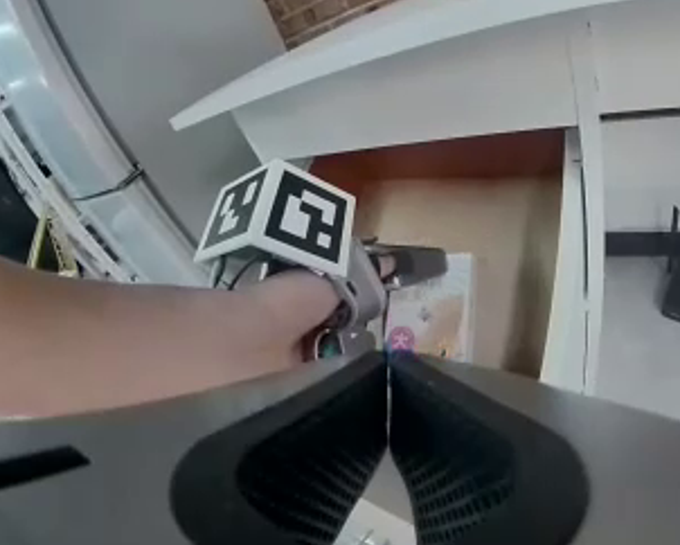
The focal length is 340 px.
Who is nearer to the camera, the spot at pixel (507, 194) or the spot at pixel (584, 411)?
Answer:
the spot at pixel (584, 411)
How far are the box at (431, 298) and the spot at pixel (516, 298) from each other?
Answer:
about 81 mm
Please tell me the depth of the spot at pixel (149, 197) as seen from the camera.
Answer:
about 559 mm
